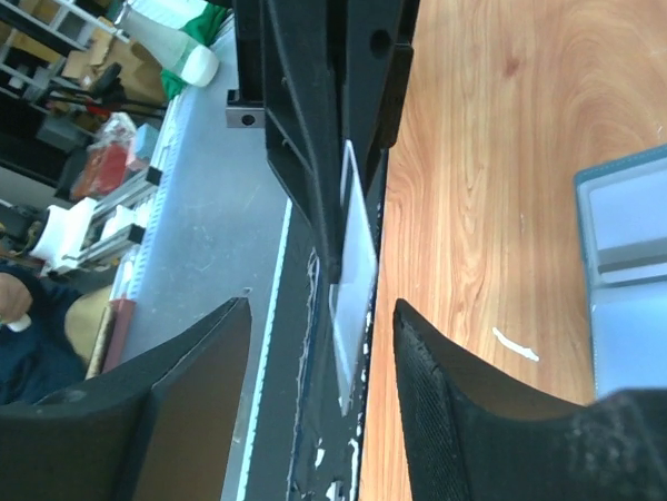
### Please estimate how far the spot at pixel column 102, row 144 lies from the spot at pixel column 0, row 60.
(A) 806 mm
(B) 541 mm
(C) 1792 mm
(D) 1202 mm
(C)

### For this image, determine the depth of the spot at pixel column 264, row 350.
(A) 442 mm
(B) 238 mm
(A)

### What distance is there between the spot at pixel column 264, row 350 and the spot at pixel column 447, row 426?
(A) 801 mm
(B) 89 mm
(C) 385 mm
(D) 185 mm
(C)

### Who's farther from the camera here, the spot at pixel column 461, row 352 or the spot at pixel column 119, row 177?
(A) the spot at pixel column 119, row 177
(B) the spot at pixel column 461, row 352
(A)

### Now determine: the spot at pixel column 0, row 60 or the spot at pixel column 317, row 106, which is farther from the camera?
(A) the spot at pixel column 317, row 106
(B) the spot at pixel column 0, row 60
(B)

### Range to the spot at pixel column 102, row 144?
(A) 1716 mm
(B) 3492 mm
(B)

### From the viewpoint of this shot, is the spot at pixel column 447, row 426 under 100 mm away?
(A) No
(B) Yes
(B)

